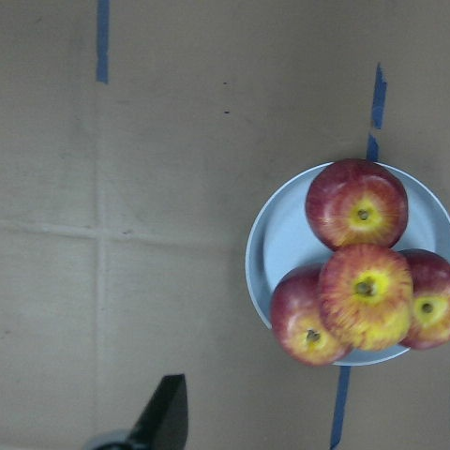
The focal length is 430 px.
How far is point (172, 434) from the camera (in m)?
0.127
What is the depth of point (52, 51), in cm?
36.3
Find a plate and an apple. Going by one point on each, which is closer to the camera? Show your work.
Plate: at (284, 244), depth ≈ 38.3 cm
Apple: at (356, 202), depth ≈ 30.4 cm
Compare the depths: 30.4 < 38.3
Answer: apple
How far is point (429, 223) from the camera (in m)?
0.374
